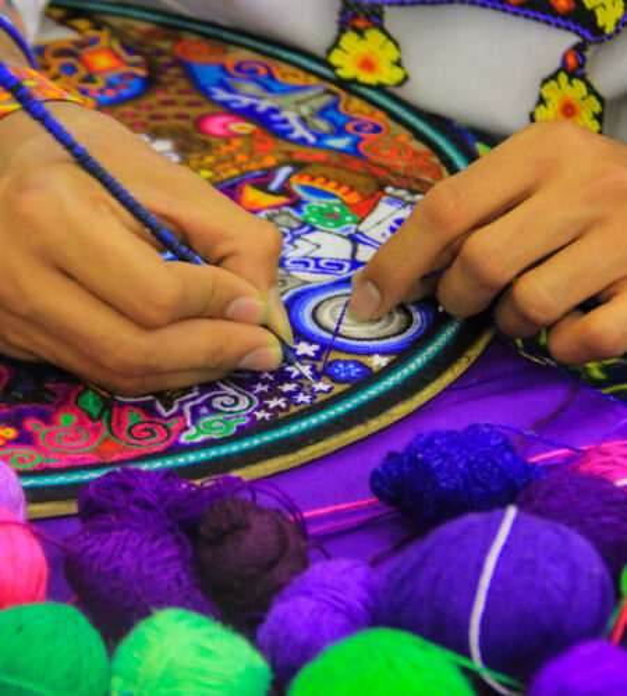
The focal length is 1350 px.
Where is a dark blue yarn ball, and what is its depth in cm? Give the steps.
Position in the image: (452, 475)
Endpoints: (371, 487), (537, 465)
Apparent size = √((537 - 371)² + (487 - 465)²) = 167 px
Actual size ≈ 6.4 cm
Depth = focal length × actual size / apparent size = 1350 × 6.4 / 167 = 51.7 cm
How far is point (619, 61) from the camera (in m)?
0.702
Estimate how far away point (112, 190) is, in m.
0.570
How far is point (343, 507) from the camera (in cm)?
54.5
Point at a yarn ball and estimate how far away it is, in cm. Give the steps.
Position in the image: (516, 590)
Endpoints: (382, 585), (613, 593)
Apparent size = √((613 - 382)² + (593 - 585)²) = 231 px
Actual size ≈ 7.6 cm
Depth = focal length × actual size / apparent size = 1350 × 7.6 / 231 = 44.4 cm
